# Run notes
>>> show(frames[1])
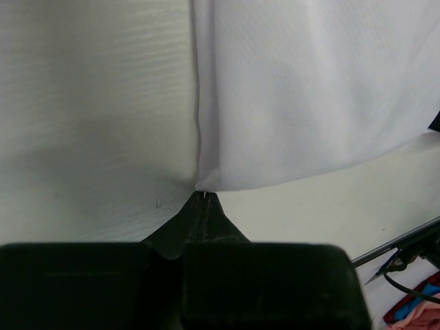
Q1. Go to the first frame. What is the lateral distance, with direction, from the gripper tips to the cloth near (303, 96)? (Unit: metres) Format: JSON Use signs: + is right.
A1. {"right_m": 0.049}

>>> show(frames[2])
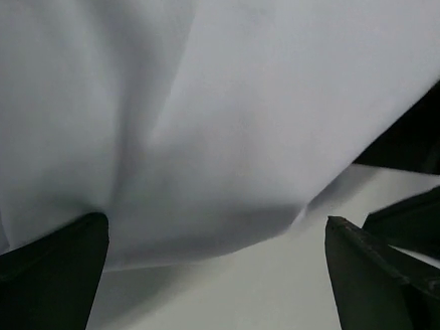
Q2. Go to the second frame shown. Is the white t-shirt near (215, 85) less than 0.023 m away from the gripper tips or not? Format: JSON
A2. {"value": false}

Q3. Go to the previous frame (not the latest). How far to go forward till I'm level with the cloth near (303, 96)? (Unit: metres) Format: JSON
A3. {"value_m": 0.031}

